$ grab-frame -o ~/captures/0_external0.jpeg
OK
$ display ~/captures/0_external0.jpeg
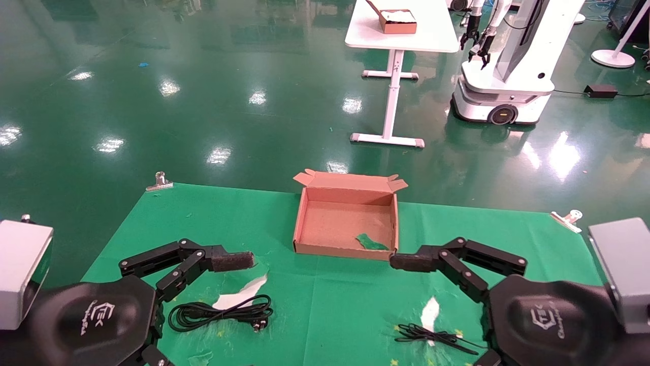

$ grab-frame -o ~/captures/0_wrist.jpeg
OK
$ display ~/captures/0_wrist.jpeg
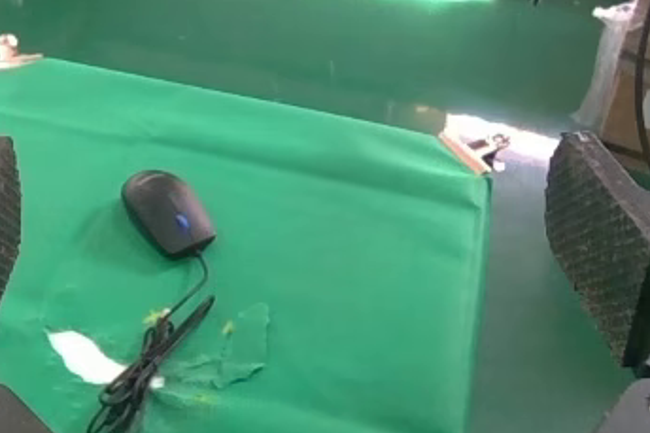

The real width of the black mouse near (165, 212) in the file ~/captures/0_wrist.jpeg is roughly 59 millimetres.
